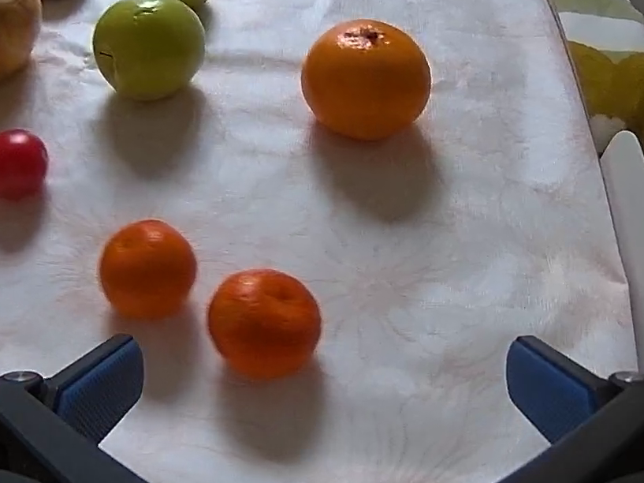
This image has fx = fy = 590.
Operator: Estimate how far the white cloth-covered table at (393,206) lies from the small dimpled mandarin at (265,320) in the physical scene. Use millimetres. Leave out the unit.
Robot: 93
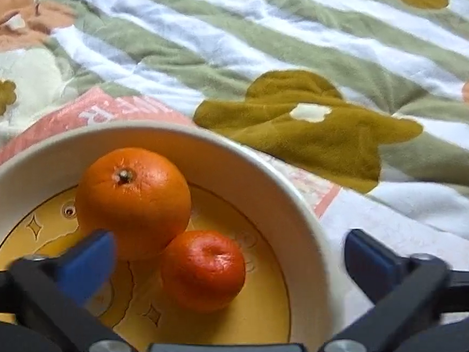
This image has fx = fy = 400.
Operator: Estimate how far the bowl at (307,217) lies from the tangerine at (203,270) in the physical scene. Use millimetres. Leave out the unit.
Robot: 53
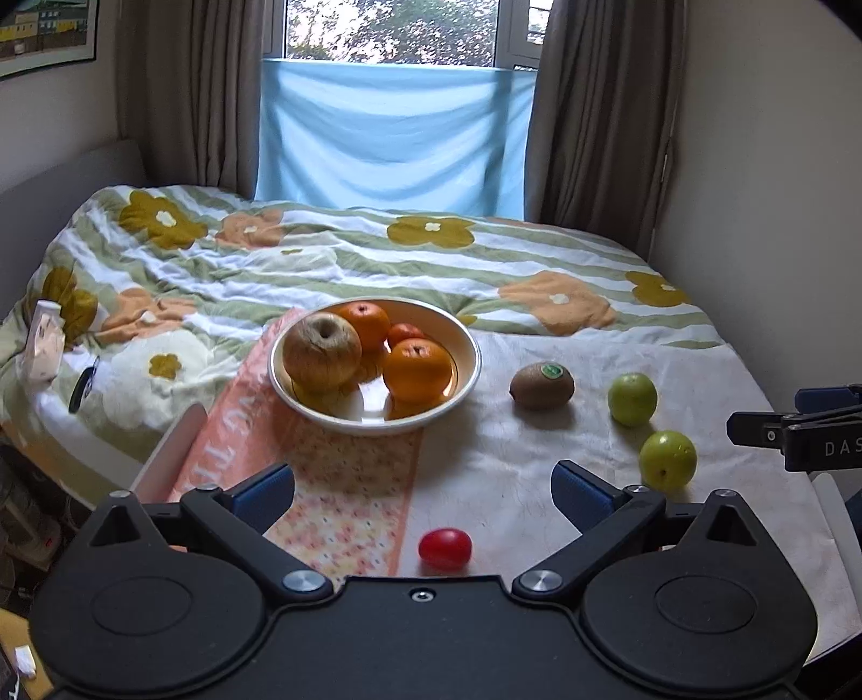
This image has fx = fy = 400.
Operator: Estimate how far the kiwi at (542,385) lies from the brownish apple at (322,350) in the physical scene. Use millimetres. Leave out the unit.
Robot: 197
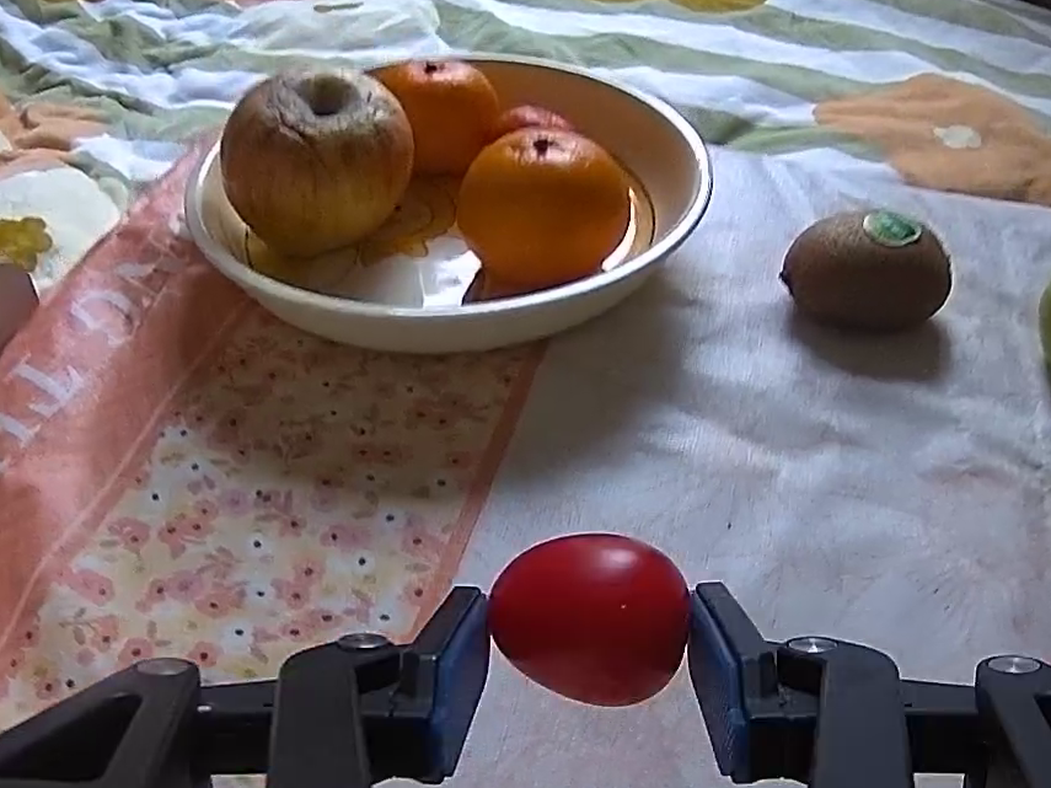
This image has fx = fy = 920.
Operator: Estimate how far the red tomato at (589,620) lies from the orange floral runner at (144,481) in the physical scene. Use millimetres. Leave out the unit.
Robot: 180
